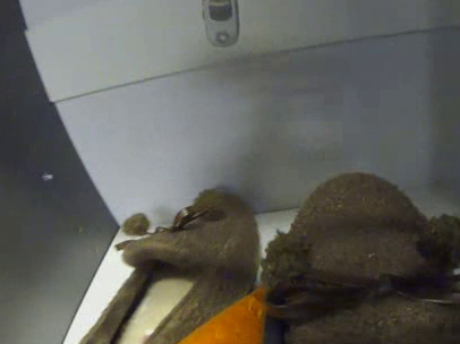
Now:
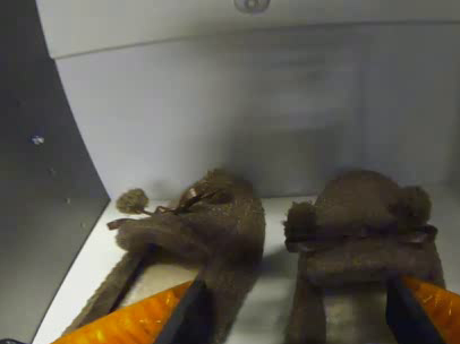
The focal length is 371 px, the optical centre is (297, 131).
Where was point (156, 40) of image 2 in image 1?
[144, 78]
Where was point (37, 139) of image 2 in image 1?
[47, 176]
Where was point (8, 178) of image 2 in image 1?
[24, 211]
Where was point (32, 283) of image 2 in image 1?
[54, 300]
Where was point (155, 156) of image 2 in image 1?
[154, 182]
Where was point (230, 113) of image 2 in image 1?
[218, 137]
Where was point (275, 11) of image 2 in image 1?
[246, 42]
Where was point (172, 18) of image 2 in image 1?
[155, 56]
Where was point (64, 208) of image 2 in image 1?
[77, 235]
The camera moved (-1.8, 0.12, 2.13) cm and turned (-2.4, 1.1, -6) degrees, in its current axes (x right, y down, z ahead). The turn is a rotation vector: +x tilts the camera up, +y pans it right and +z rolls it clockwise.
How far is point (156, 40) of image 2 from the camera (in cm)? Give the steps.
In image 1: (144, 78)
Lens distortion: too large to triangulate
Depth ≈ 22.6 cm
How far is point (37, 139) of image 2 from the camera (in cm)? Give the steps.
In image 1: (47, 176)
Lens distortion: too large to triangulate
Depth ≈ 21.6 cm
